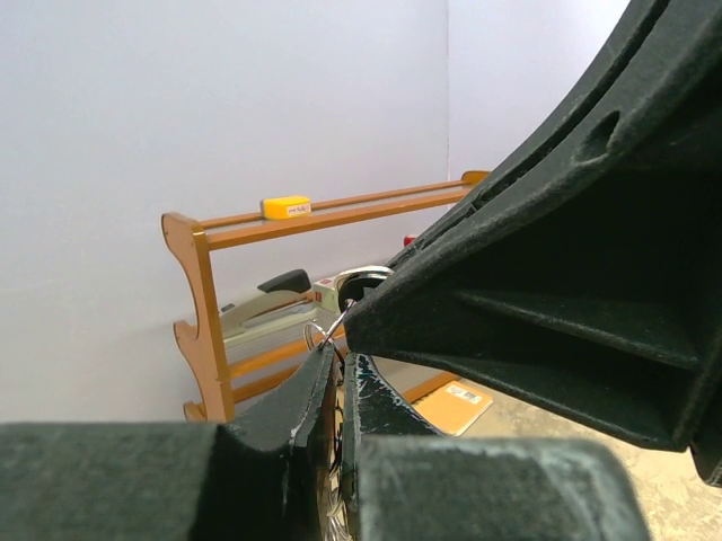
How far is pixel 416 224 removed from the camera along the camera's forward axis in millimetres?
826

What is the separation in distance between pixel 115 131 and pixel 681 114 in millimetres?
576

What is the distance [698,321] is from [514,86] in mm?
713

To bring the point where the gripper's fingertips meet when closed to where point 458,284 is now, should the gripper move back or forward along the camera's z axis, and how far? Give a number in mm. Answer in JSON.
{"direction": "back", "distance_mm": 49}

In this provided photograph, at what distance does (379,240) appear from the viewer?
0.78 metres

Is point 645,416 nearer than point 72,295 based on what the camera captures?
Yes

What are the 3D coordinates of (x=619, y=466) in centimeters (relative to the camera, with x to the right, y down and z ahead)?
(2.0, 1.5, 3.4)

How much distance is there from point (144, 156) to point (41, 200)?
120 mm

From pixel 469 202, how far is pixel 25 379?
0.59 m

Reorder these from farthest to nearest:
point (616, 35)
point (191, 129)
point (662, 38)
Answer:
point (191, 129), point (616, 35), point (662, 38)

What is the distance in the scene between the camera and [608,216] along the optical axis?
81 millimetres

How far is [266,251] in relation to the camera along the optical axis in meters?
0.65

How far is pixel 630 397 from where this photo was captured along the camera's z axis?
9.4 centimetres

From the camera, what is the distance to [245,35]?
56.9 cm

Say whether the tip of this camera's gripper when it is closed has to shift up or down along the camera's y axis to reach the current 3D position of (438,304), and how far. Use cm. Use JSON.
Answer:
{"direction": "up", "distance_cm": 1.8}

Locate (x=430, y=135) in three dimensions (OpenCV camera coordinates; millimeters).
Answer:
(117, -254, 803)

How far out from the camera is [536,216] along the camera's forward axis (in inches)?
3.01

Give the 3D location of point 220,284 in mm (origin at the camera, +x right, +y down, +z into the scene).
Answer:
(-205, 14, 615)

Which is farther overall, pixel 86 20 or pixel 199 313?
pixel 86 20

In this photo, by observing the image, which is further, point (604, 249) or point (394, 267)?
point (394, 267)

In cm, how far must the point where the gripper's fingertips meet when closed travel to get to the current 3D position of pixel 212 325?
29.2

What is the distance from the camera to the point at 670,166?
0.212 ft

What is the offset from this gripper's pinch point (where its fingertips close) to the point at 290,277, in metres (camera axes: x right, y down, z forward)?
(-0.086, -0.021, 0.396)

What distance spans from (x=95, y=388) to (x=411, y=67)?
0.68 metres

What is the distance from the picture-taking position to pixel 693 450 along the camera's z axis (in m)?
0.09

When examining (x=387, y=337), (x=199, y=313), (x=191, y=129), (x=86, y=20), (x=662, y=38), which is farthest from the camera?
(x=191, y=129)

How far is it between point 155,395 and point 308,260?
0.949 ft
